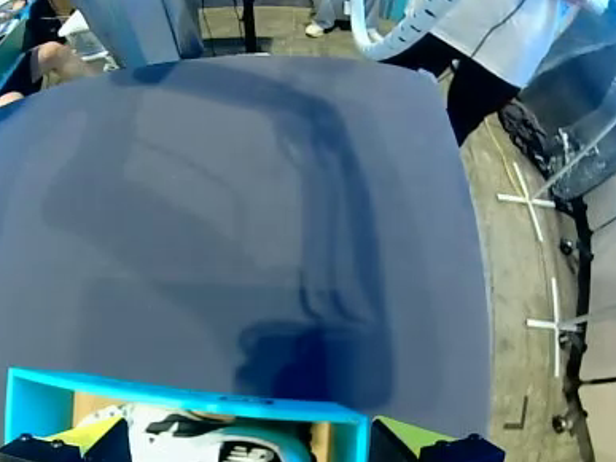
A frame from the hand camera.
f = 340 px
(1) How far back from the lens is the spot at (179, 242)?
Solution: That's 453 mm.
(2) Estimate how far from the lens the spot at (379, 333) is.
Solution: About 422 mm.
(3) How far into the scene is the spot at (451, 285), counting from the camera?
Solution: I'd estimate 461 mm.
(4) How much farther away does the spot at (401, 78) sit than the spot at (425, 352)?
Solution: My estimate is 232 mm.
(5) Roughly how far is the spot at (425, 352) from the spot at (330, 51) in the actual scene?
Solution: Around 1917 mm.
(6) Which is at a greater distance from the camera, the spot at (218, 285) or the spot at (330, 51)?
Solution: The spot at (330, 51) is the more distant one.
